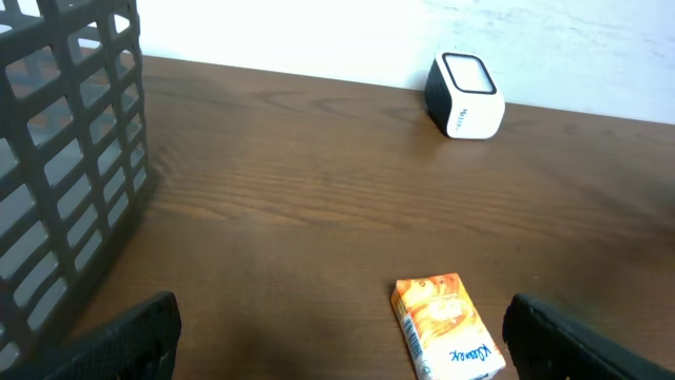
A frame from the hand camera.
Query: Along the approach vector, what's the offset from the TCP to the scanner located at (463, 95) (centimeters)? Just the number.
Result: 40.2
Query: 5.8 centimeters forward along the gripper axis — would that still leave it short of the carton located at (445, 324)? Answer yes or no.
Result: Yes
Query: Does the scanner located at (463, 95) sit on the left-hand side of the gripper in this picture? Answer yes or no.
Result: No
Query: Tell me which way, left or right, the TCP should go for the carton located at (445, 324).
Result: right
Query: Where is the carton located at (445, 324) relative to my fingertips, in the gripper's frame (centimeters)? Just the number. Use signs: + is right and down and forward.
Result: (7.7, 12.2, 10.8)
